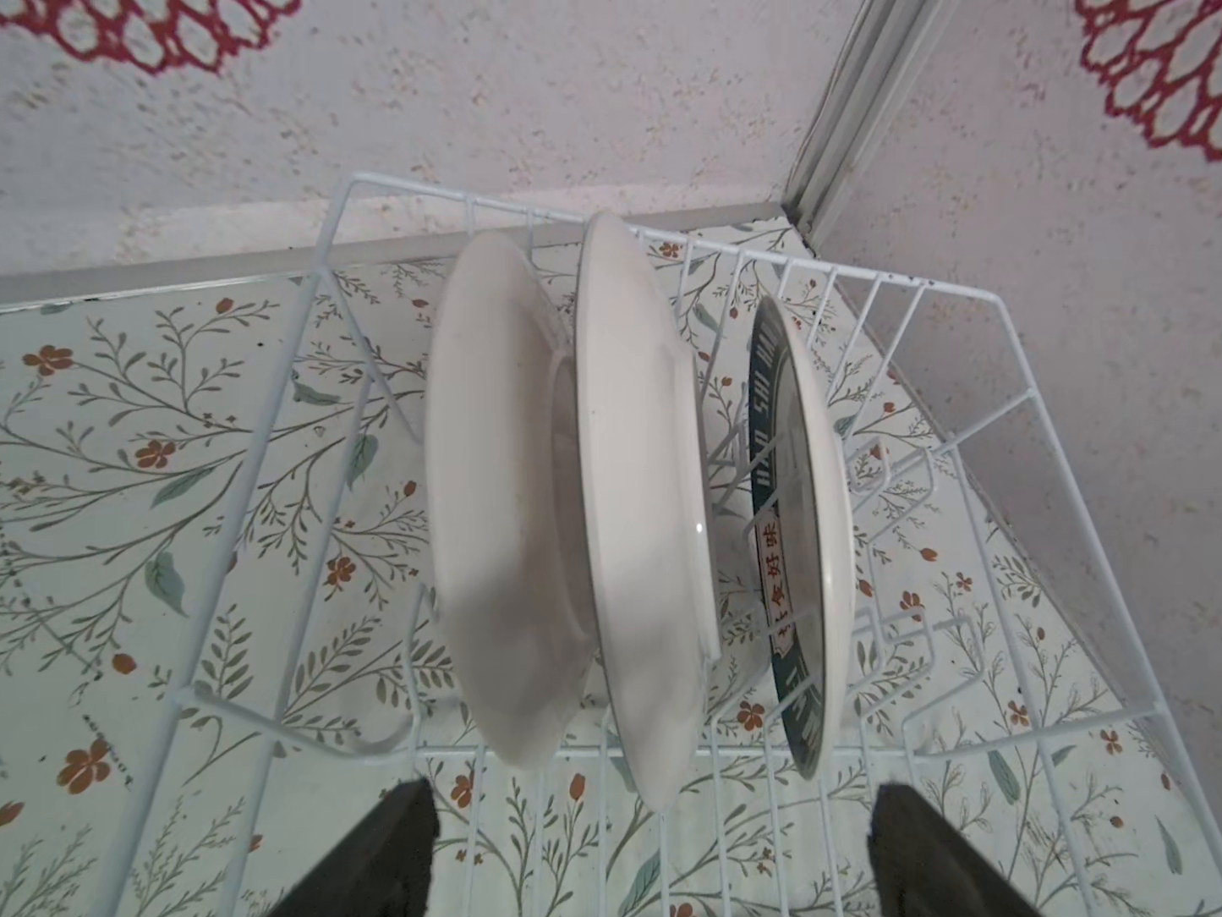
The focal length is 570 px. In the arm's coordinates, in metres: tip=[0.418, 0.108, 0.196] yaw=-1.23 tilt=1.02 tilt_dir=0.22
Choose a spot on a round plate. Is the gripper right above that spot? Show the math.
Round plate: at (637, 375)
Where the gripper would land: (571, 846)
Error right in the image ≈ -0.003 m
Error up in the image ≈ 0.093 m
Image right, in the arm's axes = (cos(yaw), sin(yaw)) = (cos(-1.23), sin(-1.23)) = (0.334, -0.942)
Image up, in the arm's axes = (-sin(yaw), cos(yaw)) = (0.942, 0.334)
Move = error right · image right + error up · image up = -0.003 · (0.334, -0.942) + 0.093 · (0.942, 0.334) = (0.087, 0.034) m
Goal = tip + move = (0.418, 0.108) + (0.087, 0.034) = (0.505, 0.142) m
Length of the move = √(0.087² + 0.034²) = 0.093 m
Lined up (within 0.02 m)? 0.093 ≥ 0.02, so no
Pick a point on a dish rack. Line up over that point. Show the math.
Dish rack: at (884, 622)
Where the gripper would land: (571, 846)
Error right in the image ≈ 0.174 m
Error up in the image ≈ 0.106 m
Image right, in the arm's axes = (cos(yaw), sin(yaw)) = (cos(-1.23), sin(-1.23)) = (0.334, -0.942)
Image up, in the arm's axes = (-sin(yaw), cos(yaw)) = (0.942, 0.334)
Move = error right · image right + error up · image up = 0.174 · (0.334, -0.942) + 0.106 · (0.942, 0.334) = (0.158, -0.129) m
Goal = tip + move = (0.418, 0.108) + (0.158, -0.129) = (0.576, -0.021) m
Length of the move = √(0.158² + (-0.129)²) = 0.204 m
Already lined up (within 0.02 m)? 0.204 ≥ 0.02, so no
